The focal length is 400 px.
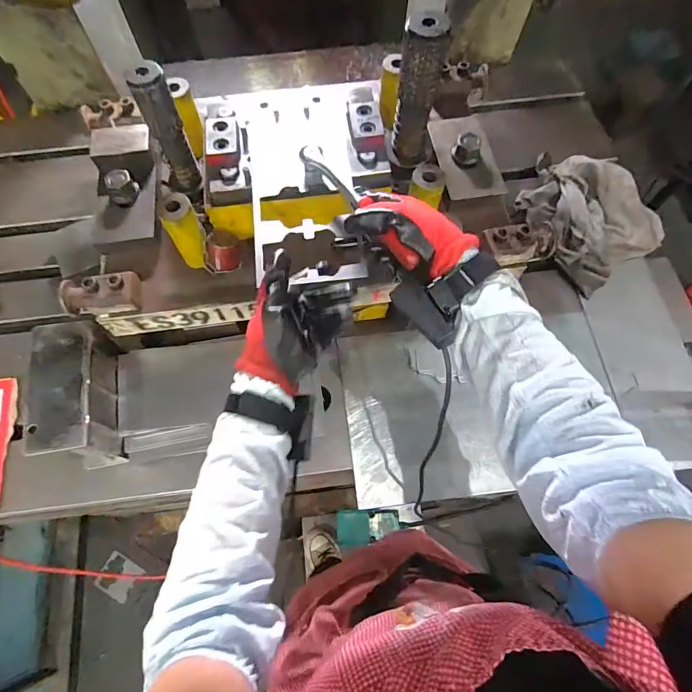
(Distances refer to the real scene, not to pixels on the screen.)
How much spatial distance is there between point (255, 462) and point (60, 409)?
0.957ft

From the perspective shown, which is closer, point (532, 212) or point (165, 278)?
point (165, 278)

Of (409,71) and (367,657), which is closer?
(367,657)

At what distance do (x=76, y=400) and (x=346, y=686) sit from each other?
43.3 cm

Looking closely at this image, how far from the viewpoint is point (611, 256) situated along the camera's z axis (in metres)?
0.713

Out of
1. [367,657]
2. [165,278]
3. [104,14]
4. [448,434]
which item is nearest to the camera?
[367,657]

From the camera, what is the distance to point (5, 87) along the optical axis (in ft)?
3.162

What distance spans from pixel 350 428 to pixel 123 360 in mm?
349

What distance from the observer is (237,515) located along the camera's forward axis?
320 mm

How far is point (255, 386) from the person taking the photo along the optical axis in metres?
0.368

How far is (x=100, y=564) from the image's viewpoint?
1.417 meters

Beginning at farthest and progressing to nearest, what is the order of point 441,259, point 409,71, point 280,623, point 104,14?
point 104,14, point 409,71, point 441,259, point 280,623

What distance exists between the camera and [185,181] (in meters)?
0.556

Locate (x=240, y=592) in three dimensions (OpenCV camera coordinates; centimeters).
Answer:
(-8.2, 19.0, 29.7)

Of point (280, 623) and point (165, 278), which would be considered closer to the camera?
point (280, 623)

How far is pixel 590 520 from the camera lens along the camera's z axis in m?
0.270

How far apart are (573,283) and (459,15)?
1.902 feet

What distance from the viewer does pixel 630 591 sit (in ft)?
0.788

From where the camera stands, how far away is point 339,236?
47.1 centimetres

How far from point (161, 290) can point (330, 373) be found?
0.269 m

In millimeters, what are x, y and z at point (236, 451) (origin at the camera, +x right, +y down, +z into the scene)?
(-97, 94, 345)

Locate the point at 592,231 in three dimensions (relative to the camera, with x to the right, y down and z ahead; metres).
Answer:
(0.401, -0.185, 0.689)

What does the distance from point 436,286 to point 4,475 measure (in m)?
0.657
